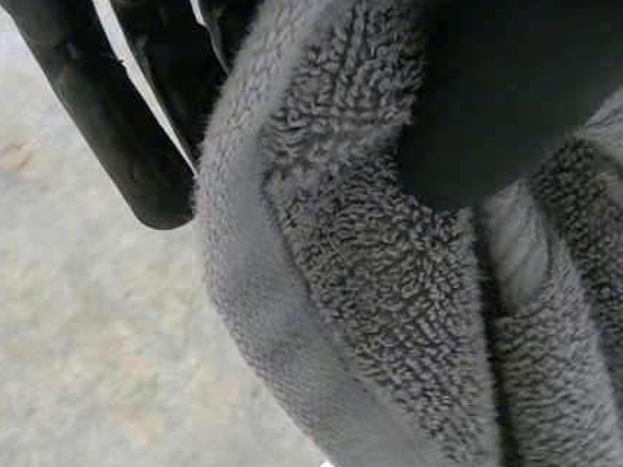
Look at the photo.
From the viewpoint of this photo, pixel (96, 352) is 51.5 centimeters away.
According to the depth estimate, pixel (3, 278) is 49.4 centimeters from the camera.
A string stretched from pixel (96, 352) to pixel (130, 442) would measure 8.8 centimeters.
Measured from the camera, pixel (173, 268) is 54.3 centimeters away.
